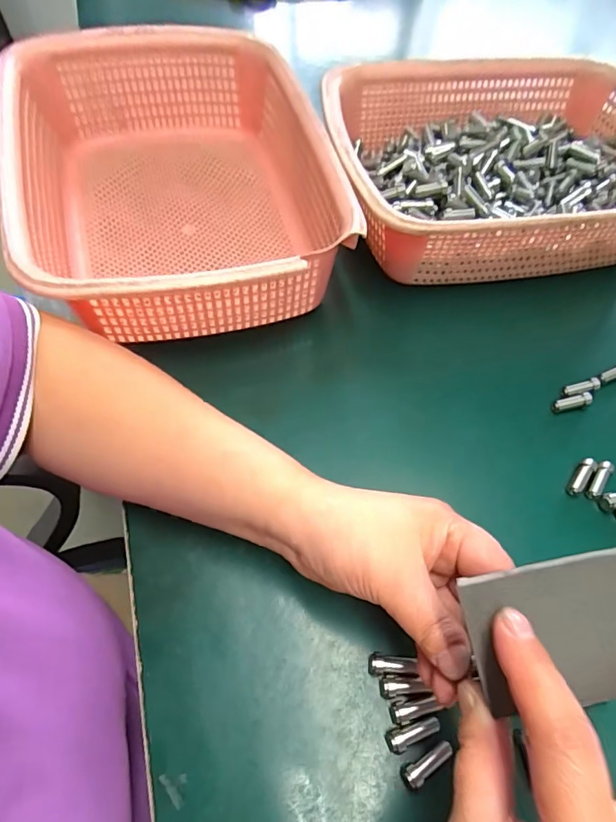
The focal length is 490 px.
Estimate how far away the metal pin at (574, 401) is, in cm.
34.9
